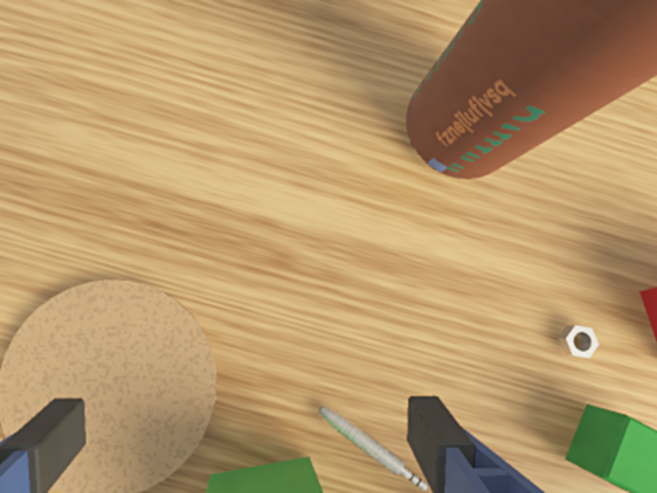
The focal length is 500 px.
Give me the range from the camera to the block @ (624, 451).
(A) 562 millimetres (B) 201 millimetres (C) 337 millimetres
B

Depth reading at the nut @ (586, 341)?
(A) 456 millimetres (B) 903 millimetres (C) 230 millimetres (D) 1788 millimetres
C

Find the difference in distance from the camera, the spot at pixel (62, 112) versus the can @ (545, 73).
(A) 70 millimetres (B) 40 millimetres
A

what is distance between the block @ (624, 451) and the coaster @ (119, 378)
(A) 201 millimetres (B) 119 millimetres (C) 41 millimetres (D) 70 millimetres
A

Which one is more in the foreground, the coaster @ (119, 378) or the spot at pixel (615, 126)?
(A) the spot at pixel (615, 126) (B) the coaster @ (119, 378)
B

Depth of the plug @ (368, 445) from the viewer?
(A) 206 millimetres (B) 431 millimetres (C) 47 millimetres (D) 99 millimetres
A

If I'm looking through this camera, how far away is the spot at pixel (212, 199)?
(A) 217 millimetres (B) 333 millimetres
A

